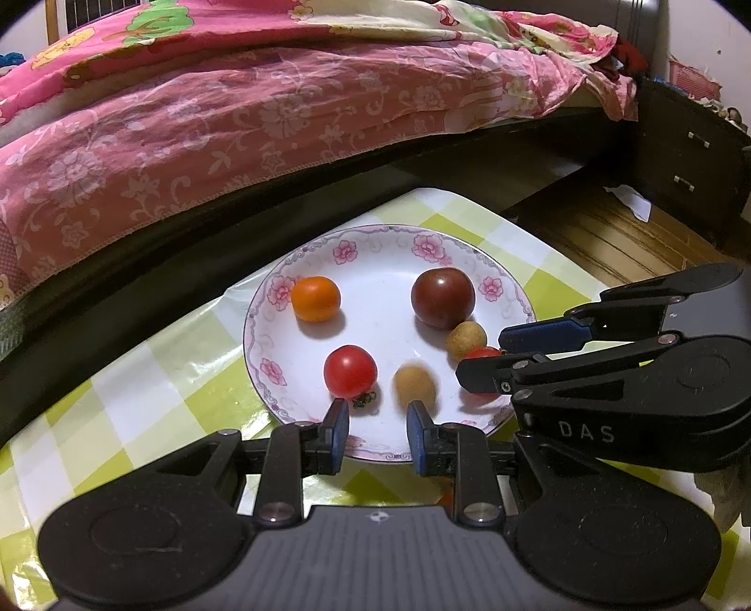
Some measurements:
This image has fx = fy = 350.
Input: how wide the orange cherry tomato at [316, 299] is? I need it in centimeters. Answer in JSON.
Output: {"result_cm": 3.2}
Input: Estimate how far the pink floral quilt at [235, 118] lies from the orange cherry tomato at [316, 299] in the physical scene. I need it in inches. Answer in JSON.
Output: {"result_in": 5.7}
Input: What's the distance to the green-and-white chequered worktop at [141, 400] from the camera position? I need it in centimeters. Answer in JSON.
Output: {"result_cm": 19.3}
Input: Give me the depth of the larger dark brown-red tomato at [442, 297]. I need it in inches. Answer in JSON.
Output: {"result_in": 8.3}
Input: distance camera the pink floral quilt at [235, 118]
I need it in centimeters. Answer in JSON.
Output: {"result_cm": 20.1}
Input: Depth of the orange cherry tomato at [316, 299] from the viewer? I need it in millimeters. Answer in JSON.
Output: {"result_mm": 220}
